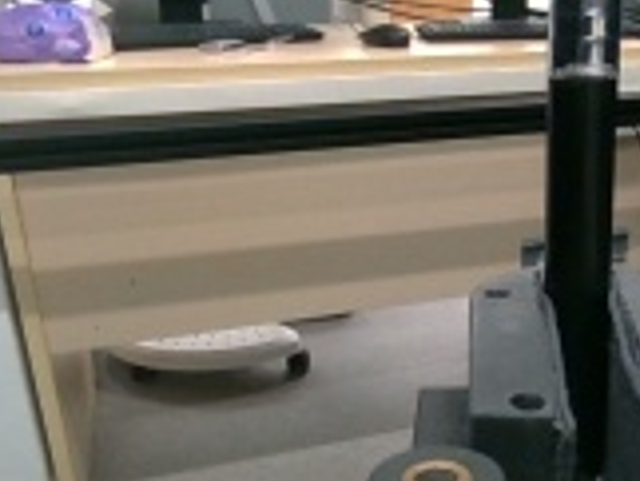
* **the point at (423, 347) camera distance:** 2.04 m
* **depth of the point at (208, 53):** 1.40 m
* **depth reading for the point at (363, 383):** 1.89 m
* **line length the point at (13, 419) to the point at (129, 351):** 0.54 m
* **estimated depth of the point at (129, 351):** 1.92 m
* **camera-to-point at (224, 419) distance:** 1.79 m
